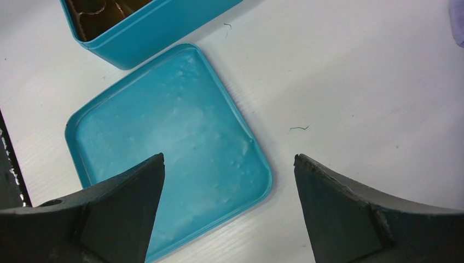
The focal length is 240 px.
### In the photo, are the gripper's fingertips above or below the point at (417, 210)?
Above.

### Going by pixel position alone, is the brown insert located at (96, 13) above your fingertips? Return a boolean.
True.

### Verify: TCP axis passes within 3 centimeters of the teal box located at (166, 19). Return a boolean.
false

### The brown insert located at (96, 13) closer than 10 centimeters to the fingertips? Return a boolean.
false

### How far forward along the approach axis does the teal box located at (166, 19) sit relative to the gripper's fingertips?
15.2 centimeters.

